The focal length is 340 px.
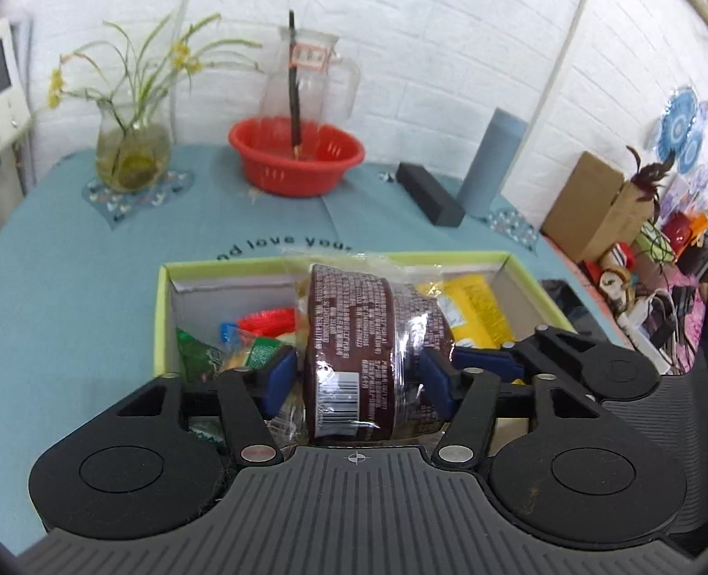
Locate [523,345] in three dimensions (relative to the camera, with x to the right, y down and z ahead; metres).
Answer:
(0.093, 0.032, 0.166)

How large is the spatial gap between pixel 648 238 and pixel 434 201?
0.791 meters

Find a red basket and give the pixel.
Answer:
(295,156)

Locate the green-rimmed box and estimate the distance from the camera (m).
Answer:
(160, 310), 0.150 m

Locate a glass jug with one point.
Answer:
(308, 81)

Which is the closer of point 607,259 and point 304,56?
point 304,56

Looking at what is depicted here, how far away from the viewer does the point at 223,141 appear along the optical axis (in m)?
0.479

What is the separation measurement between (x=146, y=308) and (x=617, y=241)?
97.8cm

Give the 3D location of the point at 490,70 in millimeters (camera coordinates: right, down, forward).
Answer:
(244, -388, 474)

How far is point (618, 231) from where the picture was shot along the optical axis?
651 millimetres

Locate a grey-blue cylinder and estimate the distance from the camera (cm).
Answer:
(491, 161), 46.5 cm

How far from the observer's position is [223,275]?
187mm

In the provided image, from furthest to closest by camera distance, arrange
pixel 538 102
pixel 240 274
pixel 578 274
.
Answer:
pixel 578 274 > pixel 538 102 > pixel 240 274

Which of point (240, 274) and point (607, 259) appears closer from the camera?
point (240, 274)

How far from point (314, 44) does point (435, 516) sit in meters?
0.443

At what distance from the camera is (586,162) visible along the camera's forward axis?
63.5 centimetres

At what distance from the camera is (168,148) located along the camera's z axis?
0.364 m

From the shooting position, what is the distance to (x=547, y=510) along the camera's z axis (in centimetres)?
4.1

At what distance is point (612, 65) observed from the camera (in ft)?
1.521

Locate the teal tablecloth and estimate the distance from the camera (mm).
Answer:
(85,288), 235 mm

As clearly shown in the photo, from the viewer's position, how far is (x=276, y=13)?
1.142 ft

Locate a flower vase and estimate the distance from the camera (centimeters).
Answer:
(131, 151), 32.1 centimeters

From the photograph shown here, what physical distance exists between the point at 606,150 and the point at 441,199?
0.617 metres
